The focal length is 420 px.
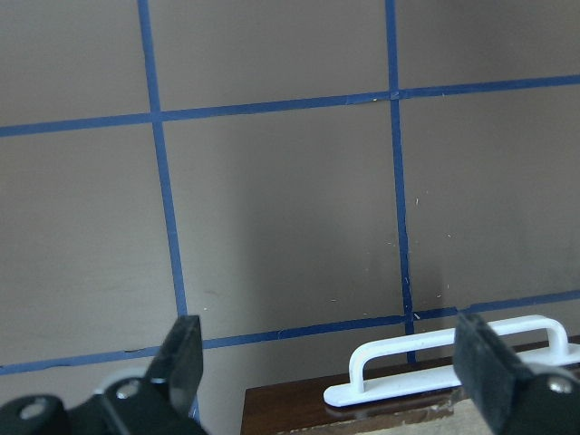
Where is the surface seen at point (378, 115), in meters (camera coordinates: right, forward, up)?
(0.084, 0.440, 0.105)

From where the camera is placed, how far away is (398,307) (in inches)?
18.12

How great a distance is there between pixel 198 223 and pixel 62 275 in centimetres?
14.6

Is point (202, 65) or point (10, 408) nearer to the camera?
point (10, 408)

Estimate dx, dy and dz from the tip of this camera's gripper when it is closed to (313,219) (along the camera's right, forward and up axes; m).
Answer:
(0.005, 0.285, 0.035)

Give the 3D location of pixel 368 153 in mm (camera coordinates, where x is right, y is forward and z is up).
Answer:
(74, 443, 66)

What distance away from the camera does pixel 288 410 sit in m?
0.296

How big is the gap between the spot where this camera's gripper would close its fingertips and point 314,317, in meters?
0.303

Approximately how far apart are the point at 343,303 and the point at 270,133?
19.5 centimetres

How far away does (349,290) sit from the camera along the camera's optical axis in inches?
17.89

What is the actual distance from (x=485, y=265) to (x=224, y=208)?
0.289 meters

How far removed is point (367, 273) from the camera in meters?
0.454

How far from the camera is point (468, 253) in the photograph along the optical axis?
1.514ft

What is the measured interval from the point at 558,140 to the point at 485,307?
0.651ft

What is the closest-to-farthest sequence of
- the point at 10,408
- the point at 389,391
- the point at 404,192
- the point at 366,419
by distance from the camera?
the point at 10,408 → the point at 366,419 → the point at 389,391 → the point at 404,192

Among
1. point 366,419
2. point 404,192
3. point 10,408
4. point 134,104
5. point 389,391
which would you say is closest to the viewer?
point 10,408

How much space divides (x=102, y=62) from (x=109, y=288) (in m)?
0.225

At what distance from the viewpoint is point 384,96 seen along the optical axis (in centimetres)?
43.9

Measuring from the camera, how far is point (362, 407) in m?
0.284

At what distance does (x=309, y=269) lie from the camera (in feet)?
1.473

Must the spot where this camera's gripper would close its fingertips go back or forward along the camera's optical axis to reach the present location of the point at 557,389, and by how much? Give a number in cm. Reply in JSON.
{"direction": "back", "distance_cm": 6.5}

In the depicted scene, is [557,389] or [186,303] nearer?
[557,389]

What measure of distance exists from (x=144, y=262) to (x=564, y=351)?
0.380m

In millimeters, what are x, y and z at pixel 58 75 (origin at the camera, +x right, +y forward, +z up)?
(-233, 411, 138)

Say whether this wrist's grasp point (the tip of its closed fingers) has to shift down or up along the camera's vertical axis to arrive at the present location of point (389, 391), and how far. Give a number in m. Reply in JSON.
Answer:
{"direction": "down", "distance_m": 0.083}

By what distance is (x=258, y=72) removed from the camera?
1.400ft

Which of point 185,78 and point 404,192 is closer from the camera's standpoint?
point 185,78
